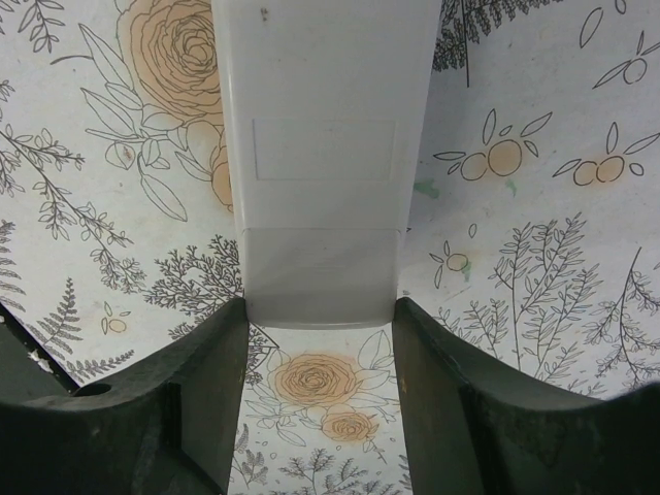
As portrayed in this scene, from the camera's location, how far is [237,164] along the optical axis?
0.120 meters

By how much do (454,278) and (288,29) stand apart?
0.366 feet

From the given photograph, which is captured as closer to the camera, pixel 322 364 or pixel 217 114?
pixel 217 114

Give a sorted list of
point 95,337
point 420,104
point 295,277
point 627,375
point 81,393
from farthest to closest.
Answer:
point 627,375
point 95,337
point 295,277
point 420,104
point 81,393

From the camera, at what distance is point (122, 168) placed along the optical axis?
14.2 centimetres

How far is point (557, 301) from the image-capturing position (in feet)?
0.602

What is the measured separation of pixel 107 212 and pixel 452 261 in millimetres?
125

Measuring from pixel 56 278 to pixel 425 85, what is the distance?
149 millimetres

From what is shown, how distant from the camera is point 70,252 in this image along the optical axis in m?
0.160

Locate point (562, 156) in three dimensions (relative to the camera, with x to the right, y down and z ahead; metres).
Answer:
(0.075, -0.030, 0.145)

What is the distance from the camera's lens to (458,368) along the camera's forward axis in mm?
84

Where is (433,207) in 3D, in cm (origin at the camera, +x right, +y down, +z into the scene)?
(3.6, -1.4, 15.5)

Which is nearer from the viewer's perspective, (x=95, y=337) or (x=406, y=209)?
(x=406, y=209)

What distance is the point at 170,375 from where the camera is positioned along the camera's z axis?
0.264 feet

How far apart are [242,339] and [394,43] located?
0.088 meters

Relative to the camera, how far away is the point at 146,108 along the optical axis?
0.431ft

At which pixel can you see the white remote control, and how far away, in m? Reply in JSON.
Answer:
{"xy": [325, 155], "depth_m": 0.119}

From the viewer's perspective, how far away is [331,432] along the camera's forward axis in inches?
9.20
